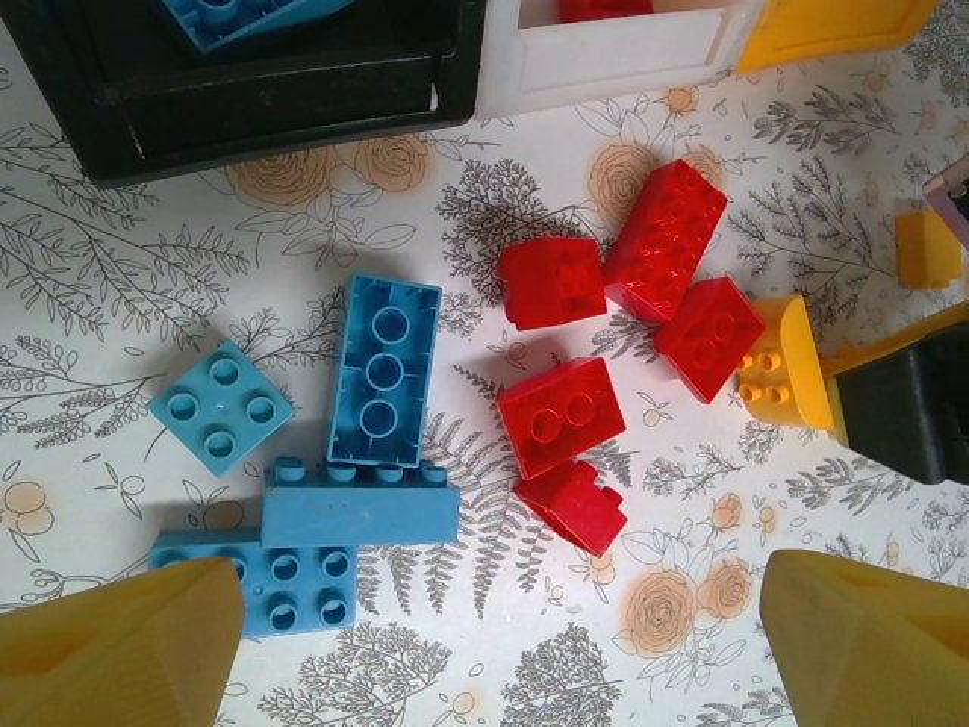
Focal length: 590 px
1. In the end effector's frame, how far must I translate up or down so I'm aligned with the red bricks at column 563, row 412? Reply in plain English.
The up/down offset of the red bricks at column 563, row 412 from the tool axis, in the gripper frame, is 4 centimeters down.
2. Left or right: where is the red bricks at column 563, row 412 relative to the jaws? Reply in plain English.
Compared with the jaws, the red bricks at column 563, row 412 is off to the right.
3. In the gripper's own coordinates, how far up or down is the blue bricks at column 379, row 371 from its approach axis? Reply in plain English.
The up/down offset of the blue bricks at column 379, row 371 from the tool axis, in the tool frame, is 2 centimeters down.
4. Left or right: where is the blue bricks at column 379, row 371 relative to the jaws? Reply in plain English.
Compared with the jaws, the blue bricks at column 379, row 371 is off to the left.
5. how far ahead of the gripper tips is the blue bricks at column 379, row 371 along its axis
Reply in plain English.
To be level with the blue bricks at column 379, row 371, the gripper must still advance 12 centimeters.
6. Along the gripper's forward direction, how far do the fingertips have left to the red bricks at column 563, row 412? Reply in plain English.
For the fingertips to be even with the red bricks at column 563, row 412, the arm must advance 13 centimeters.
